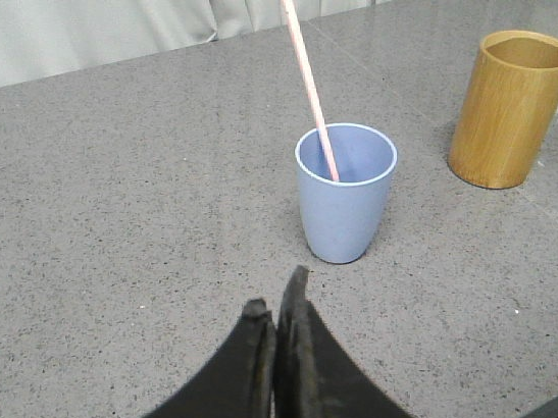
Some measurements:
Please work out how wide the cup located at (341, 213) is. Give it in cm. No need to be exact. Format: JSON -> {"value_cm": 7}
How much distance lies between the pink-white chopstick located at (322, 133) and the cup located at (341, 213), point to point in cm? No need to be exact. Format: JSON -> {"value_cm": 7}
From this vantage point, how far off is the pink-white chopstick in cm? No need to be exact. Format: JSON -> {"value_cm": 40}
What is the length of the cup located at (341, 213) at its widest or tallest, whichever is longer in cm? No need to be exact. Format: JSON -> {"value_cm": 12}
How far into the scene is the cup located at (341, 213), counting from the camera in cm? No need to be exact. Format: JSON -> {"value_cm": 38}
